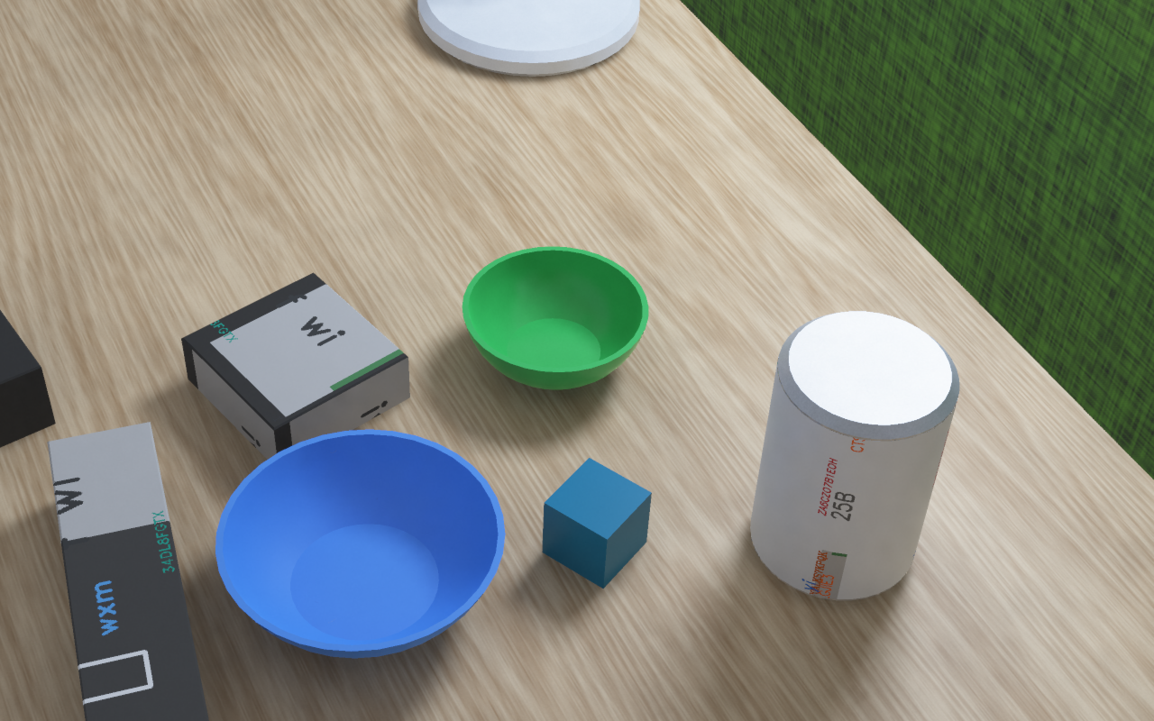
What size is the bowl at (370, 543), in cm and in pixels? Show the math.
Actual size ≈ 11.9 cm
Opposite edges: (215, 543), (503, 543)
Size in pixels = 503 - 215 = 288 px
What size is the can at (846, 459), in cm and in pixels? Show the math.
Actual size ≈ 12.6 cm
Opposite edges: (813, 596), (883, 314)
Size in pixels = √((883 - 813)² + (596 - 314)²) = 291 px
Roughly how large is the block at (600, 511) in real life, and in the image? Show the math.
Actual size ≈ 4.6 cm
Opposite edges: (568, 567), (622, 476)
Size in pixels = √((622 - 568)² + (567 - 476)²) = 106 px
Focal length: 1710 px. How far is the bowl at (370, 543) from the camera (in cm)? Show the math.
Depth = focal length · actual size / size in pixels = 1710 · 11.9 / 288 = 70.7 cm
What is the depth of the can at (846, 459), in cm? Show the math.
Depth = focal length · actual size / size in pixels = 1710 · 12.6 / 291 = 74.0 cm
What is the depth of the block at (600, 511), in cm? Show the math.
Depth = focal length · actual size / size in pixels = 1710 · 4.6 / 106 = 74.2 cm
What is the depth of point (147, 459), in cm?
73.6
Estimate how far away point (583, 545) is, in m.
0.734
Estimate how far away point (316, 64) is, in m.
1.020
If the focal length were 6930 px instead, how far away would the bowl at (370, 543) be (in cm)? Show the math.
Depth = focal length · actual size / size in pixels = 6930 · 11.9 / 288 = 286.3 cm
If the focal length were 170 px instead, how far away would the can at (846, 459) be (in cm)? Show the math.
Depth = focal length · actual size / size in pixels = 170 · 12.6 / 291 = 7.4 cm
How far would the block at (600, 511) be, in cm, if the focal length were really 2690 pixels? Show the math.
Depth = focal length · actual size / size in pixels = 2690 · 4.6 / 106 = 116.7 cm
